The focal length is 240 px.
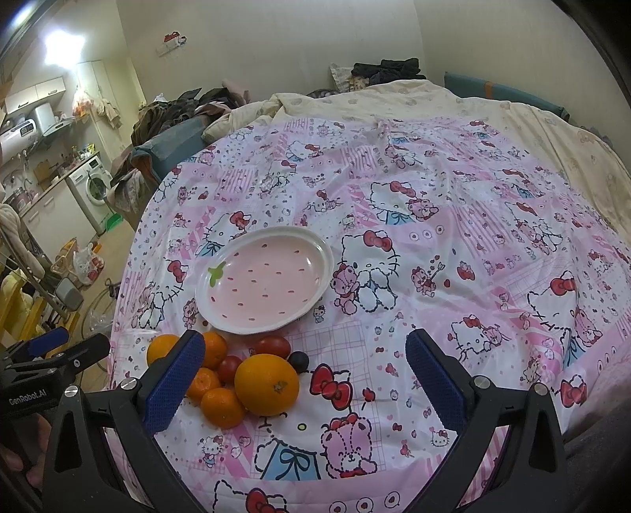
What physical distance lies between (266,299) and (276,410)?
0.158 m

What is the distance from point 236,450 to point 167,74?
6.331ft

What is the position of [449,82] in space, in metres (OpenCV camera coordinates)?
(0.859, -1.081, 0.963)

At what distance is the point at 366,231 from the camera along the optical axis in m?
0.358

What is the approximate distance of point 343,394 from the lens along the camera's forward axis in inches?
7.93

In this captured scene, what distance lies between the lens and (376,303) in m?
0.274

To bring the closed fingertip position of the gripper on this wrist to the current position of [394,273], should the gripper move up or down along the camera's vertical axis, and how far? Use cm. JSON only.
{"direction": "up", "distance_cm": 2.3}

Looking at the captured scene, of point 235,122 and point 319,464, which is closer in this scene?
point 319,464

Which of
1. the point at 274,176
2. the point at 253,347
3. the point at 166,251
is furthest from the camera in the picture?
the point at 274,176

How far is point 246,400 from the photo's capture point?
7.53 inches

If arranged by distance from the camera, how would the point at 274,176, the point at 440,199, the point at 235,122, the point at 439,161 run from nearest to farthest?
the point at 440,199
the point at 439,161
the point at 274,176
the point at 235,122

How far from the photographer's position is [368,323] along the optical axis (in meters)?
0.257

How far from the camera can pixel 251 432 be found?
0.189 m

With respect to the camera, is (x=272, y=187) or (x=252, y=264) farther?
(x=272, y=187)

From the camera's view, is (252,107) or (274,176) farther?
(252,107)

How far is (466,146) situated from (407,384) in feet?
2.115

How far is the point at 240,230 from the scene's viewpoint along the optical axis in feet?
1.437

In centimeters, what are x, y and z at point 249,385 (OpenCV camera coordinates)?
(-5.0, 10.8, 19.1)

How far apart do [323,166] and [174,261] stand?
1.300 feet

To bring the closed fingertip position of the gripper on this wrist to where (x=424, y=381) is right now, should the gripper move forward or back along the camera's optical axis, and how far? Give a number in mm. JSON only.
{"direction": "back", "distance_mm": 44}

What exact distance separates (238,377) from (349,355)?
0.371ft

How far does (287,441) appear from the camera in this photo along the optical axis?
17.4 centimetres

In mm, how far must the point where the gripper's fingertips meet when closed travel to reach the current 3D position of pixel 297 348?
144

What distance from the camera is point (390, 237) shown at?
1.115 feet

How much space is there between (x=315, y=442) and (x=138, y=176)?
947 millimetres

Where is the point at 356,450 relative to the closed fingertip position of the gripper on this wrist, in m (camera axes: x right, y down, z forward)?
(0.041, 0.119, 0.025)

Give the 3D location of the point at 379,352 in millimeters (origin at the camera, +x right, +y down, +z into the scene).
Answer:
(73, 90, 224)
